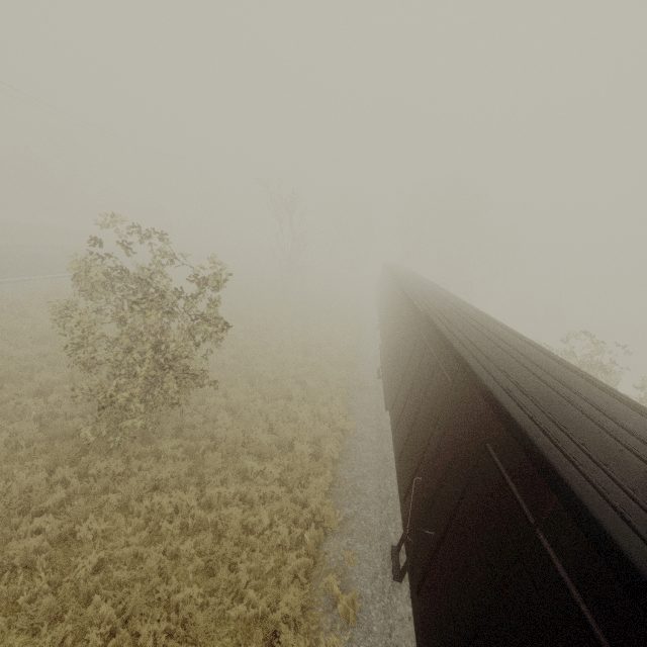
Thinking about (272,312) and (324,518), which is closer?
(324,518)

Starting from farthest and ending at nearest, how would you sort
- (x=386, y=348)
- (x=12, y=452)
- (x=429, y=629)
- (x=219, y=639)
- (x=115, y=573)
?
1. (x=386, y=348)
2. (x=12, y=452)
3. (x=115, y=573)
4. (x=219, y=639)
5. (x=429, y=629)

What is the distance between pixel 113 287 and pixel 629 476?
1051 centimetres

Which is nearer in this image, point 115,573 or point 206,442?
point 115,573

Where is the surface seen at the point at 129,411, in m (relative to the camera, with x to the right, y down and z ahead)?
(-4.75, 2.17, 7.93)

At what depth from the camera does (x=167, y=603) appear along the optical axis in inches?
231

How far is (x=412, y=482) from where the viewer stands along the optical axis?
6707 millimetres

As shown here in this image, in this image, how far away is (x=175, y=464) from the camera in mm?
8164

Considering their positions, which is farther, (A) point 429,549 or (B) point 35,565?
(B) point 35,565

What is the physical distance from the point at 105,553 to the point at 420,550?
5.87 m

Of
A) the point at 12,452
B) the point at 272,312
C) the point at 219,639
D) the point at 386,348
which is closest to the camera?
the point at 219,639

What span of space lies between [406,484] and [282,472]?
3.94m

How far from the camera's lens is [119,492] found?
7.48 metres

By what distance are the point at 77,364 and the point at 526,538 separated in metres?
9.48

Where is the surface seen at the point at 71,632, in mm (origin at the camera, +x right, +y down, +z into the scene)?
(-4020, 4923, 5156)

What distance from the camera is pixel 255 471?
8.85 metres

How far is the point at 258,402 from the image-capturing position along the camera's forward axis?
38.8 feet

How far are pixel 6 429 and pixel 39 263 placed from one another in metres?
17.1

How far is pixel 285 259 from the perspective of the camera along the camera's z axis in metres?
32.0
